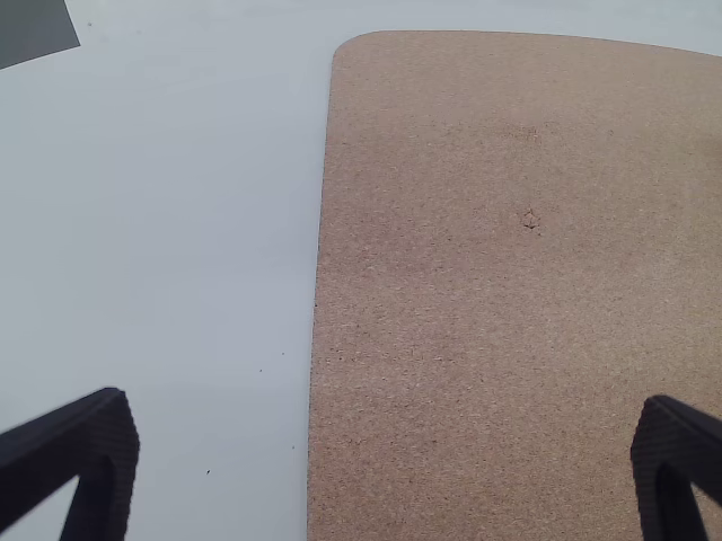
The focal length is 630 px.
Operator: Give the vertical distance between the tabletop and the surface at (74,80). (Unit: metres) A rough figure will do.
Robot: Roughly 0.00 metres
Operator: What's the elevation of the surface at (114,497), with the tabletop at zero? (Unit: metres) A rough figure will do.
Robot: Roughly 0.20 metres
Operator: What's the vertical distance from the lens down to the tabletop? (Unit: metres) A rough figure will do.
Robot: Roughly 0.29 metres
